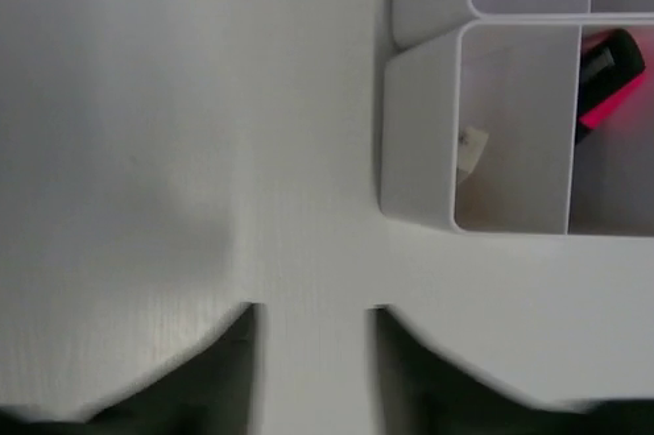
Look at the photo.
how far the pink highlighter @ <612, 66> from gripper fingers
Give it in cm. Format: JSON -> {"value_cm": 18}
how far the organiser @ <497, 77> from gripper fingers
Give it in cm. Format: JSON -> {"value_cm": 19}
